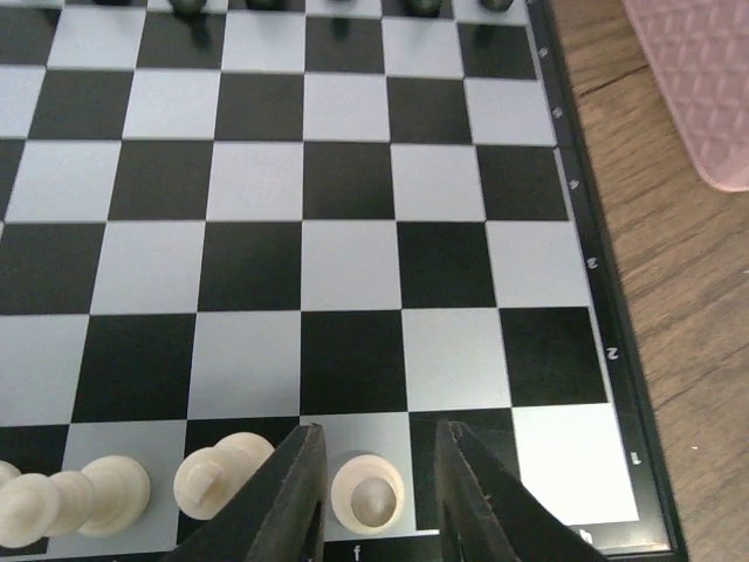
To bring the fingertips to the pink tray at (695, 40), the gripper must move 13.1 cm right, 8.4 cm up and 14.2 cm forward.
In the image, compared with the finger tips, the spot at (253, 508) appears lower.
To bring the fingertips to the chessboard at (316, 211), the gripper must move 2.2 cm left, 2.9 cm up and 8.0 cm forward.
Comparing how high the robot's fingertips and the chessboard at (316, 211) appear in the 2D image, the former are lower.
